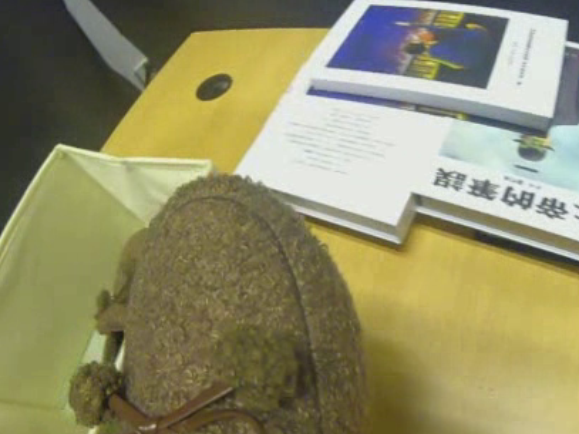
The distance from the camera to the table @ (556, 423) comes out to 28.4 centimeters.
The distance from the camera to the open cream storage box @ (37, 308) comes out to 39.2 centimeters.
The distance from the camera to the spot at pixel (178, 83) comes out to 68.6 centimeters.
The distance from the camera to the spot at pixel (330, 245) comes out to 43.7 centimeters.
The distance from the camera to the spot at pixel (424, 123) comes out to 38.5 centimeters.
